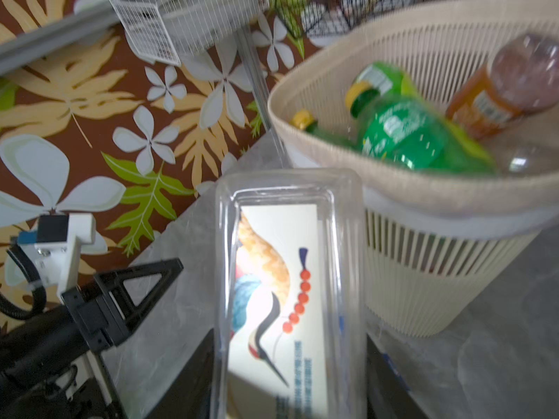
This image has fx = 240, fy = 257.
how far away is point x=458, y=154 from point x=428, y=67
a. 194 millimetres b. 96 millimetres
a.
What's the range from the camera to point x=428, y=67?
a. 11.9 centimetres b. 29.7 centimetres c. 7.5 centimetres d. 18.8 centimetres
b.
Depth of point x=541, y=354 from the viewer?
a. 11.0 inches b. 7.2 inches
a.
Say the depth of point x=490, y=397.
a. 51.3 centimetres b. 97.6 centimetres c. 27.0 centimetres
c.
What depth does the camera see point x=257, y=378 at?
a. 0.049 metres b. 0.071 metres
b.
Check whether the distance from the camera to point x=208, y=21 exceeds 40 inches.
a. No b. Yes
a.
